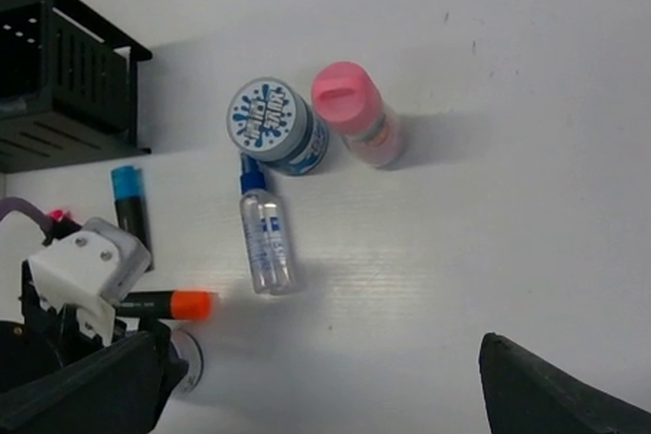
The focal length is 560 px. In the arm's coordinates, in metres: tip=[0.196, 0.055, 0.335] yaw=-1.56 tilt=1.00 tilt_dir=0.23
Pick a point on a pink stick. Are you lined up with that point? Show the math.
Pink stick: at (356, 110)
Spot straight below the gripper: (461, 332)
Error right in the image: about -0.050 m
Error up in the image: about 0.145 m
Image right, in the arm's axes = (cos(yaw), sin(yaw)) = (cos(-1.56), sin(-1.56)) = (0.011, -1.000)
Image up, in the arm's axes = (-sin(yaw), cos(yaw)) = (1.000, 0.011)
Move = error right * image right + error up * image up = -0.050 * (0.011, -1.000) + 0.145 * (1.000, 0.011) = (0.144, 0.052) m
Target = tip + move = (0.196, 0.055) + (0.144, 0.052) = (0.340, 0.107) m
Distance to move = sqrt(0.144^2 + 0.052^2) = 0.153 m
Lined up (within 0.02 m)? 0.153 >= 0.02, so no
